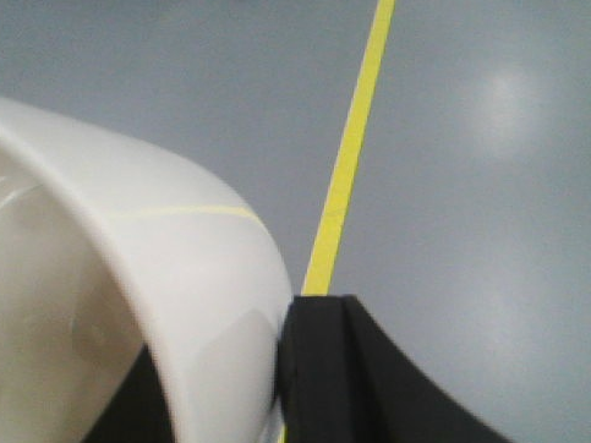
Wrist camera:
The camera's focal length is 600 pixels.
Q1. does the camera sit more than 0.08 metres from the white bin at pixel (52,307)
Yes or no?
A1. yes

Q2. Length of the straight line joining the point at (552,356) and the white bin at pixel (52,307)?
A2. 1.21 metres

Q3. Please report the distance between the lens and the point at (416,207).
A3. 1.45 metres

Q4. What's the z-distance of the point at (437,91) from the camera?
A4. 1.73 metres

